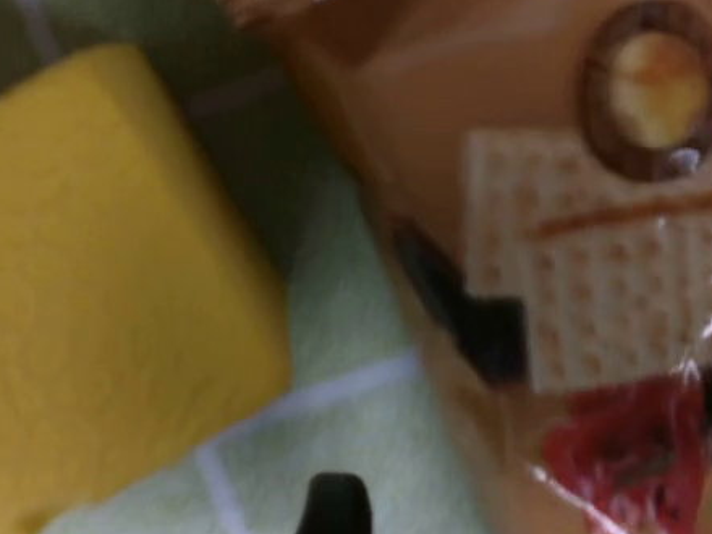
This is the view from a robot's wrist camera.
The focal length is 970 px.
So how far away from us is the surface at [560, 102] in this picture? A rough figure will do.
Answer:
Approx. 0.10 m
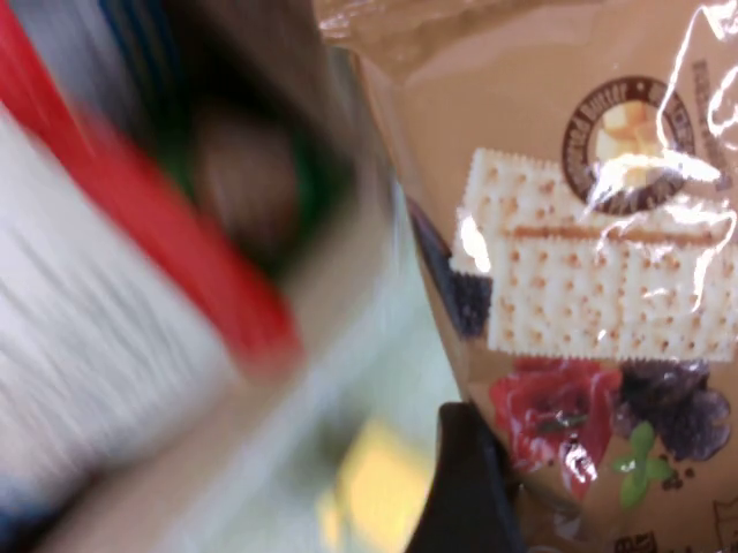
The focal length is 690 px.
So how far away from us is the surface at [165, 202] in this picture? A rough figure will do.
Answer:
Approx. 0.18 m
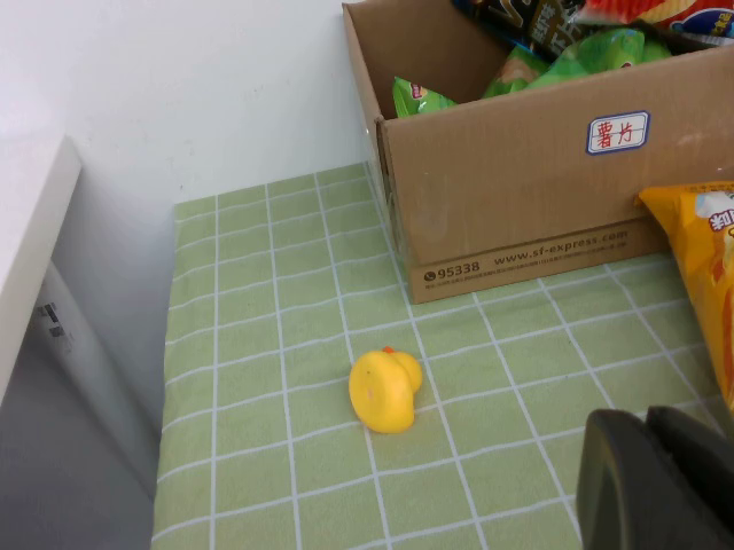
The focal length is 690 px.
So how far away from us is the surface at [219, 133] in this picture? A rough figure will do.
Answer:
Approx. 0.63 m
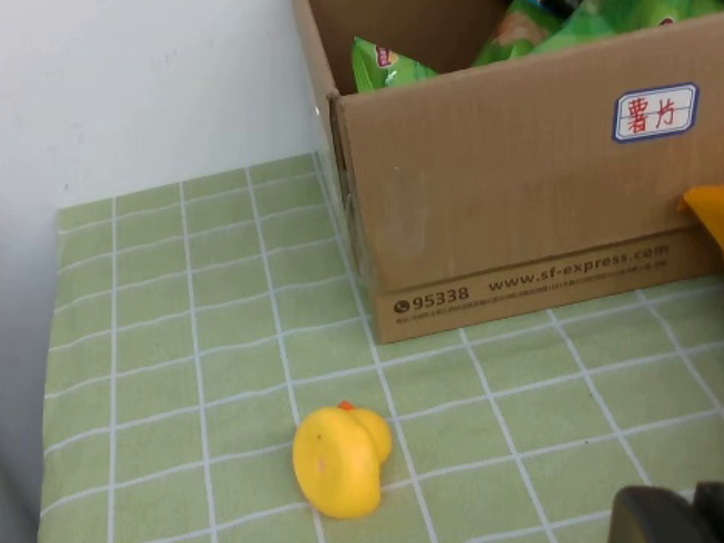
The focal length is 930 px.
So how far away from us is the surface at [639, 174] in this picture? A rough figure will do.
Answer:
Approx. 0.45 m
